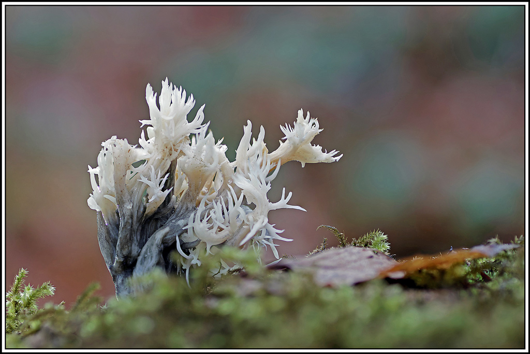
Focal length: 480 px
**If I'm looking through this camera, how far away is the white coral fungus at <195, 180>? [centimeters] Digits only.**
10.9

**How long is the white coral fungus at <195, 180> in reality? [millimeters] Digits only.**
56

